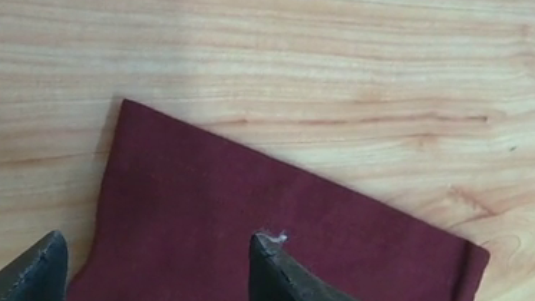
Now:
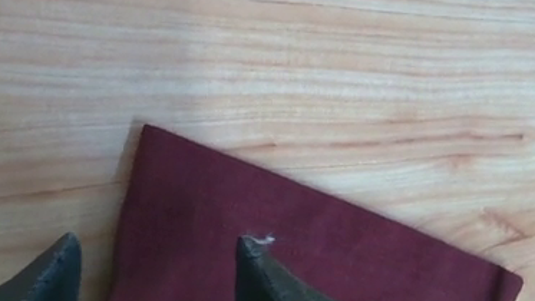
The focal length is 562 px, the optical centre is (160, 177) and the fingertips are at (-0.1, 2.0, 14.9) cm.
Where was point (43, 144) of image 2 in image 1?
[31, 116]
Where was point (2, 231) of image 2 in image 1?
out of view
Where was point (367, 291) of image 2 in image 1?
[339, 261]
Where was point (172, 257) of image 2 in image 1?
[151, 223]
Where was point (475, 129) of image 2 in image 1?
[439, 110]
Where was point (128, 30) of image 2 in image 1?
[108, 15]
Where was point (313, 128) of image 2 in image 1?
[282, 106]
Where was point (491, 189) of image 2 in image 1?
[457, 168]
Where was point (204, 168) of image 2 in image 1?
[180, 141]
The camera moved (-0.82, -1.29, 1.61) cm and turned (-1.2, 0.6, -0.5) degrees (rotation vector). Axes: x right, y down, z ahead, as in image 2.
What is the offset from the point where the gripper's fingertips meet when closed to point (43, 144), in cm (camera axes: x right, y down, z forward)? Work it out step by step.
Match in image 1: (31, 116)
Lens distortion: small
Corrected for the turn = (31, 116) rotated by (1.2, -0.6, 0.5) degrees = (25, 103)
Parallax in y = 103 - 144 = -41 px
Pixels from centre = 103 - 177 = -74 px
Depth = (focal length * move down - pixels from centre * move ahead) / parallax = (562 * (-1.29) - (-74) * 1.61) / (-41) = (-724.98 - (-119.14)) / (-41) = -605.84 / (-41) = 14.8 cm
Right of the camera = (x - centre x) * depth / focal length = (43 - 160) * 14.8 / 562 = -3.1 cm
Down from the camera = (y - centre y) * depth / focal length = (144 - 177) * 14.8 / 562 = -0.9 cm
Offset = (right, down, depth) - fingertips = (-3.1, -0.9, 14.8) - (-0.1, 2.0, 14.9) = (-3.0, -2.9, -0.1) cm
Between the fingers? no
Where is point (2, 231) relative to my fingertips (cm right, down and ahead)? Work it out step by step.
Match in image 1: out of view, so can't triangulate
Estimated depth ~ 14.5 cm
Right of the camera = (x - centre x) * depth / focal length = (2 - 160) * 14.5 / 562 = -4.1 cm
Down from the camera = (y - centre y) * depth / focal length = (231 - 177) * 14.5 / 562 = 1.4 cm
Offset = (right, down, depth) - fingertips = (-4.1, 1.4, 14.5) - (-0.1, 2.0, 14.9) = (-4.0, -0.6, -0.4) cm
Between the fingers? maybe
